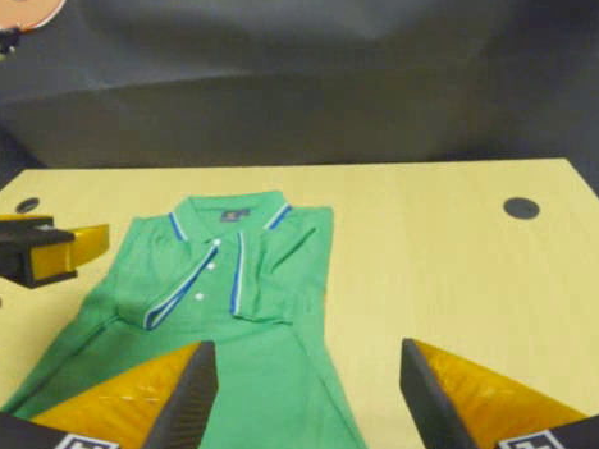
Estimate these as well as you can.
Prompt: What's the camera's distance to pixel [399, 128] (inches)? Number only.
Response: 24.5

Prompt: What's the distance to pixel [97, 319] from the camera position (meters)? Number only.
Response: 0.421

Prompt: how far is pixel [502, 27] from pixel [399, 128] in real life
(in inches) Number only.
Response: 9.7

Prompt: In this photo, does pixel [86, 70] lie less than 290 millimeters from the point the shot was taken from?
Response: no

